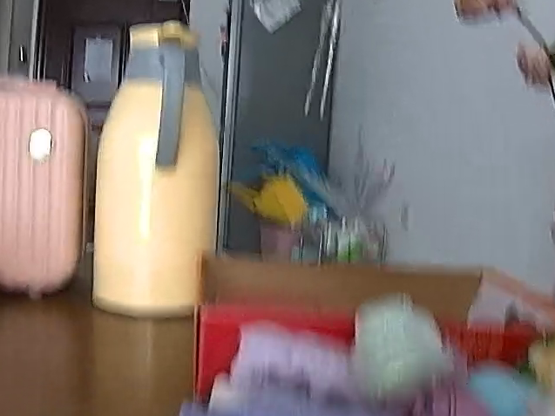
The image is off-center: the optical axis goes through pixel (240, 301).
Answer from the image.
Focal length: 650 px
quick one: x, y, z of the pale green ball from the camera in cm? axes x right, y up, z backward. (10.2, -3.5, -39.8)
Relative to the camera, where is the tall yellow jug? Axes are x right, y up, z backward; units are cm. (-7.7, 11.9, -66.9)
